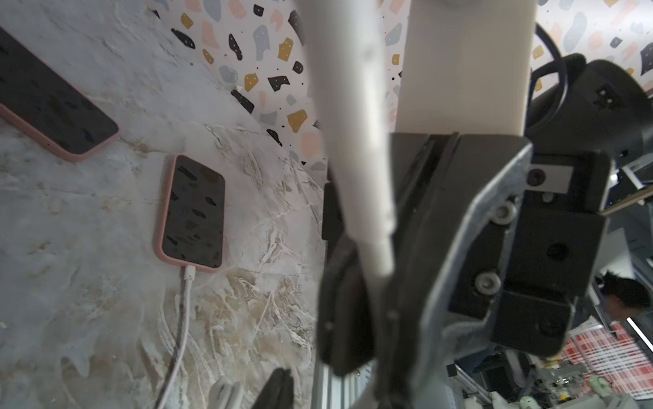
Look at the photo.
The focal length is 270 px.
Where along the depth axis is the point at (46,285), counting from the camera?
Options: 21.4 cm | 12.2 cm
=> 21.4 cm
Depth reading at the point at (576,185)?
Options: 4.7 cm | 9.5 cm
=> 9.5 cm
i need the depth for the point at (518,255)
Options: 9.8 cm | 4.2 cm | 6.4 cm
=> 9.8 cm
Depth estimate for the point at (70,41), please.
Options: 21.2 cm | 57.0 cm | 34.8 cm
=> 34.8 cm
